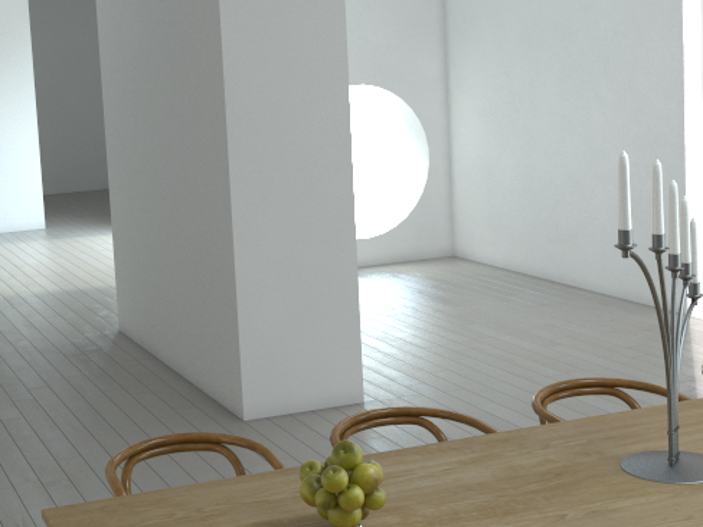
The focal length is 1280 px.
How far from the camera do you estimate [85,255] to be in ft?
42.1

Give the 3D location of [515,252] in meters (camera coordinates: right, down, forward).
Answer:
(1.35, -0.10, 10.89)

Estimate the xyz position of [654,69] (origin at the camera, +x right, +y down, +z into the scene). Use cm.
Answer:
(206, -133, 898)

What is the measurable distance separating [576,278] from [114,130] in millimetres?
3790

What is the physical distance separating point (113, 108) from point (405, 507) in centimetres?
599

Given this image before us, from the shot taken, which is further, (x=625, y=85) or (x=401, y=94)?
(x=401, y=94)

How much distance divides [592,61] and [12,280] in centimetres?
551

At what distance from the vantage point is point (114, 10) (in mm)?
8366

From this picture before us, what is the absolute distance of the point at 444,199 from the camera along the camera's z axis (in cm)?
1172

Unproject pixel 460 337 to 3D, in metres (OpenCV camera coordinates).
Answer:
(0.71, 0.48, 8.57)

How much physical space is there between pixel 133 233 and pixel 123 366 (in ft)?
3.16

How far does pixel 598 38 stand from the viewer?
9499 millimetres

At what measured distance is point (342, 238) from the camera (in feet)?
22.7

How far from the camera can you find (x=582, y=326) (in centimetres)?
877

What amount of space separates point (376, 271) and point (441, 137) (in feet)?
4.63

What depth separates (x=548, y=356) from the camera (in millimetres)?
7987

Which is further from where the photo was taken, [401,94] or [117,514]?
[401,94]

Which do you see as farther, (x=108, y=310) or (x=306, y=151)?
(x=108, y=310)

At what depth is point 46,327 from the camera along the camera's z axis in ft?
30.8

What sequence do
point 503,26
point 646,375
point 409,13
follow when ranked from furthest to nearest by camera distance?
1. point 409,13
2. point 503,26
3. point 646,375

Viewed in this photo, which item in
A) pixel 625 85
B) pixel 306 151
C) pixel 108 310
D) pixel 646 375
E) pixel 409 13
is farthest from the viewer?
pixel 409 13

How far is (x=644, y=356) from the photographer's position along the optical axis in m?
7.90

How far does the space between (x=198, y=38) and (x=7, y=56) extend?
8563mm
